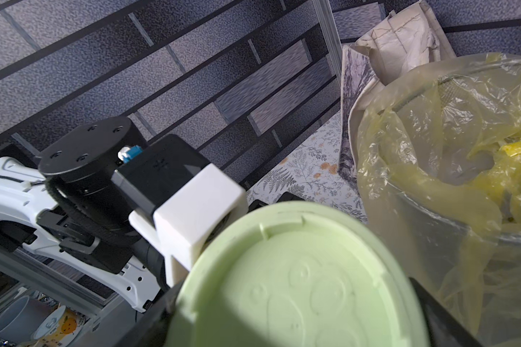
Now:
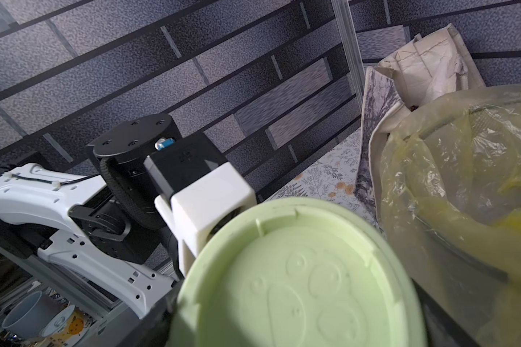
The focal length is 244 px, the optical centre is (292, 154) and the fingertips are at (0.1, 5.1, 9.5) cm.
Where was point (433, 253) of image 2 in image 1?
[403, 214]
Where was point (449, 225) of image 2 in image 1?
[418, 187]
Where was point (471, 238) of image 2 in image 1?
[437, 197]
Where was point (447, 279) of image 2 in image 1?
[416, 236]
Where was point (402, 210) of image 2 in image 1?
[376, 178]
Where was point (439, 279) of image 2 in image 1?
[410, 237]
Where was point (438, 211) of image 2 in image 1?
[409, 176]
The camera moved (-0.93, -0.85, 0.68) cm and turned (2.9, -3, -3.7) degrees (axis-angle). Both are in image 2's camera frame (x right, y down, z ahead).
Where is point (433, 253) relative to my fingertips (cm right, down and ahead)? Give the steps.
In image 1: (403, 214)
Lens distortion: small
Without the rotation = (403, 214) rotated by (-2.9, 3, 3.7) degrees = (416, 237)
Shift in x = 416 − 433 = -17 px
Pixels from centre = 416 − 292 = 124 px
Depth = (focal length × move right − pixels from centre × move ahead) / shift = (244 × (-0.93) − 124 × 0.68) / (-17) = (-226.92 − 84.32) / (-17) = -311.24 / (-17) = 18.3 cm
Right of the camera ≈ 10.6 cm
Down from the camera ≈ 7.0 cm
Offset = (right, down, depth) − fingertips = (10.6, 7.0, 18.3) − (0.1, 5.1, 9.5) = (10.5, 1.9, 8.8) cm
If I closed now, would that point be between the fingertips? no
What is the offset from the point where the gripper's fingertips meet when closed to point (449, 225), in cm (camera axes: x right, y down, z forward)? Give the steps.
In image 1: (418, 187)
Lens distortion: small
Without the rotation = (418, 187) rotated by (-2.9, 3, 3.7) degrees = (433, 210)
Shift in x = 433 − 449 = -16 px
Pixels from centre = 433 − 292 = 141 px
Depth = (focal length × move right − pixels from centre × move ahead) / shift = (244 × (-0.93) − 141 × 0.68) / (-16) = (-226.92 − 95.88) / (-16) = -322.8 / (-16) = 20.2 cm
Right of the camera ≈ 13.0 cm
Down from the camera ≈ 5.5 cm
Offset = (right, down, depth) − fingertips = (13.0, 5.5, 20.2) − (0.1, 5.1, 9.5) = (12.9, 0.4, 10.7) cm
If I closed now, would that point be between the fingertips? no
